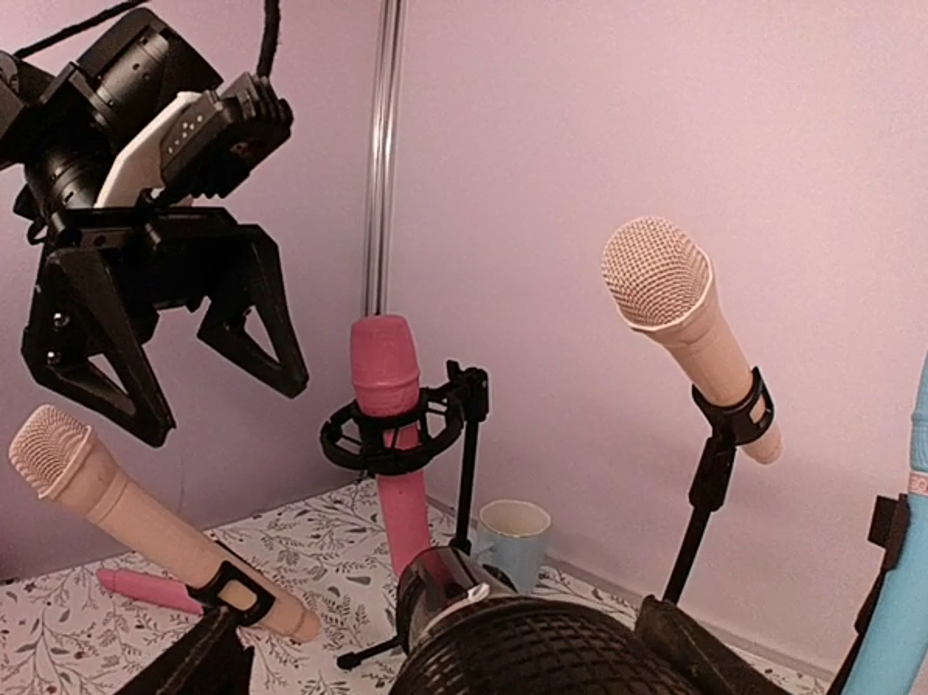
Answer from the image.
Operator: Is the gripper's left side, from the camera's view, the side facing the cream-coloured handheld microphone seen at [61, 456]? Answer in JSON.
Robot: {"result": "yes"}
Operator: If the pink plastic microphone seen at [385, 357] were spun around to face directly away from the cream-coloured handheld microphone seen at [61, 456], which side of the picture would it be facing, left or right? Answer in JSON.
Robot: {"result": "right"}
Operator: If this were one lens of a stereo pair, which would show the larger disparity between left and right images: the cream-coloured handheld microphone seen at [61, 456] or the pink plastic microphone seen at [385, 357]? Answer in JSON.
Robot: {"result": "the cream-coloured handheld microphone"}
